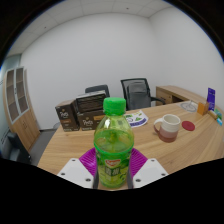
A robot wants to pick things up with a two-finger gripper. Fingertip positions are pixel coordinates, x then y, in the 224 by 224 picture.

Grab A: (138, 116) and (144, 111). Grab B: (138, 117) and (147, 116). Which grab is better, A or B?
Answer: B

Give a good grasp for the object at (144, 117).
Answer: [[138, 119], [149, 118]]

